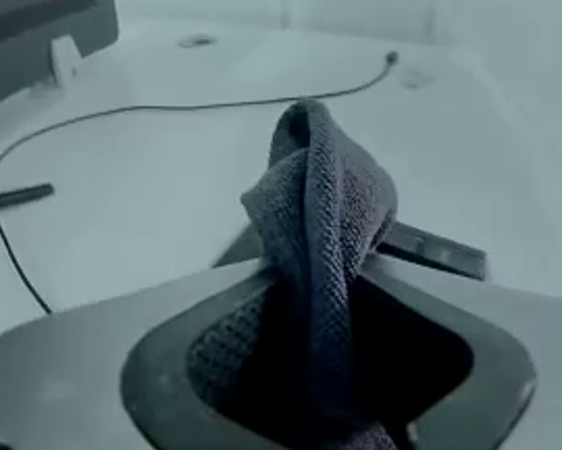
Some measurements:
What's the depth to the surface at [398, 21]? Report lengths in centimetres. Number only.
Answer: 44.9
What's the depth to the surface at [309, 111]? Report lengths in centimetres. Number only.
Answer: 10.9
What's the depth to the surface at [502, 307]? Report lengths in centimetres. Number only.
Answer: 7.2
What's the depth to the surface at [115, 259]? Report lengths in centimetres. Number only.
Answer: 19.4
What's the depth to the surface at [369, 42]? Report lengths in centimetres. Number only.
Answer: 44.7
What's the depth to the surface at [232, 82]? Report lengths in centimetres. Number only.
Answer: 34.7
